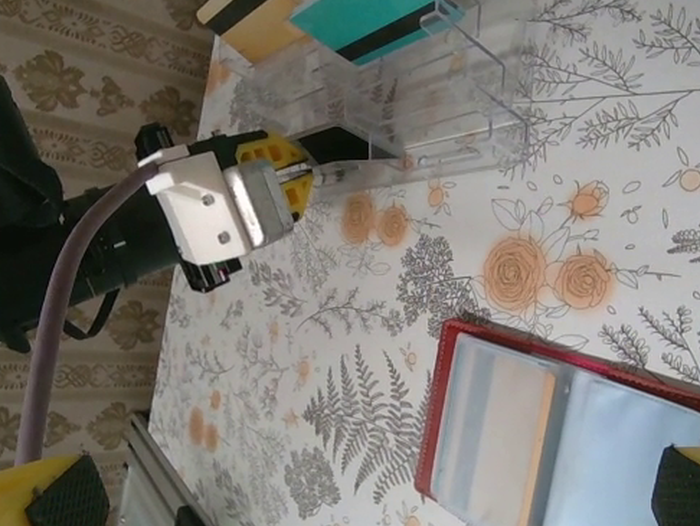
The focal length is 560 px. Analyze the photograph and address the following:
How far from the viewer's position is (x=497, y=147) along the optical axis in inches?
12.44

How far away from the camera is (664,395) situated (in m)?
0.225

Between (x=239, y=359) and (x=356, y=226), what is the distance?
0.207 m

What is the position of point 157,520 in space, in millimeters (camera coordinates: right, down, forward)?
(-227, 304, 669)

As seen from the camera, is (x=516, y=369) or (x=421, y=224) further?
(x=421, y=224)

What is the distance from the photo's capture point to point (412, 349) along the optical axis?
355mm

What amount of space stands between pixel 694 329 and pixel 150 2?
70.6 centimetres

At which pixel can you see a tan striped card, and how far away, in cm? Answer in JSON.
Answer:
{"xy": [244, 7], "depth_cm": 35.5}

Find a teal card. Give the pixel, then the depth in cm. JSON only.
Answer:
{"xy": [378, 7], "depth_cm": 28.4}

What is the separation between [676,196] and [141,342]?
696 mm

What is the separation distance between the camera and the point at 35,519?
0.078m

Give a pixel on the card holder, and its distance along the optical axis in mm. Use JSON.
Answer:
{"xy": [586, 480], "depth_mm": 246}

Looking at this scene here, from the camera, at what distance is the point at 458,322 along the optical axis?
319 millimetres

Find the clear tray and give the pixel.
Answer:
(471,77)

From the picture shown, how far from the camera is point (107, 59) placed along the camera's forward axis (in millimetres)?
684

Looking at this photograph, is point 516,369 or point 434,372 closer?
point 516,369

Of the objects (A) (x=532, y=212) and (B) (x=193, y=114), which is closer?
(A) (x=532, y=212)

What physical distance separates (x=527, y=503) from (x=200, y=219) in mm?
210

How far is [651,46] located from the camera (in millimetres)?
249

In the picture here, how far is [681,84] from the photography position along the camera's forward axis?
0.237m

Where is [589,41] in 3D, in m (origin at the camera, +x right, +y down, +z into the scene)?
(0.120, -0.111, 0.275)
